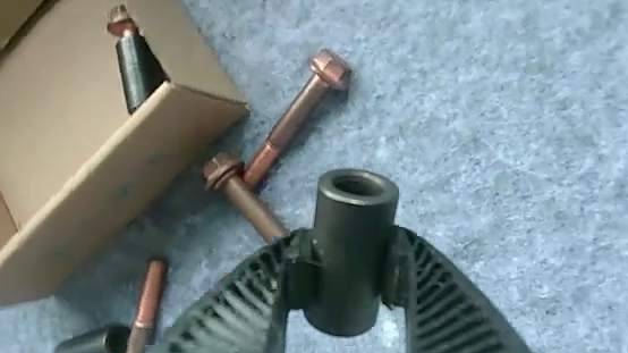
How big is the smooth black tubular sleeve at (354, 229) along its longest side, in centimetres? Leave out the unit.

3.9

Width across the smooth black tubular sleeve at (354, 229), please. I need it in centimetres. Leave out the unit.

1.6

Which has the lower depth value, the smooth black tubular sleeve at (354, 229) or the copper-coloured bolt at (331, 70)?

smooth black tubular sleeve

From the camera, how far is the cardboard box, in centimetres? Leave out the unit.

27.4

